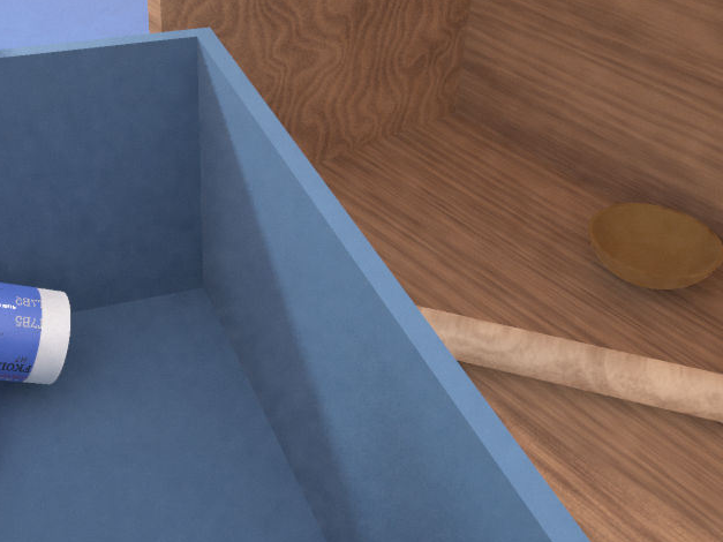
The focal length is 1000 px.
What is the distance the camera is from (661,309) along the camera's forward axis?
0.622 meters

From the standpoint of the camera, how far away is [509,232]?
0.680 m

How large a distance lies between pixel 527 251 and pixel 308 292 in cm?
26.9

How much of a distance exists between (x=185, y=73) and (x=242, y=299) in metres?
0.126

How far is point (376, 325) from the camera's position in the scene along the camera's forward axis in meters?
0.363

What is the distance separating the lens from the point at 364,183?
2.356ft

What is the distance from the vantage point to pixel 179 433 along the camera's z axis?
52.2 cm

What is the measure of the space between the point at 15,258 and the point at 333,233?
0.252 meters

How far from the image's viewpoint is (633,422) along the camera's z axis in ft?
1.770

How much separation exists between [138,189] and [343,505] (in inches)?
9.01

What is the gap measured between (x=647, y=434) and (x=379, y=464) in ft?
0.674

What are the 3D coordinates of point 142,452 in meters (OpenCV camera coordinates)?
(-0.113, 0.093, 0.509)

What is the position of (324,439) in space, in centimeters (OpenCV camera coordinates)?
(-1.7, 7.6, 44.7)

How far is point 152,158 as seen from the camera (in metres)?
0.557

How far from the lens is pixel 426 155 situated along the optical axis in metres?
0.758

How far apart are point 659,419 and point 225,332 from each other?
248mm

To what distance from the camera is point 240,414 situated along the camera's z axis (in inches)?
21.13

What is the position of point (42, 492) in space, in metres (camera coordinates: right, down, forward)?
(-0.156, 0.109, 0.483)
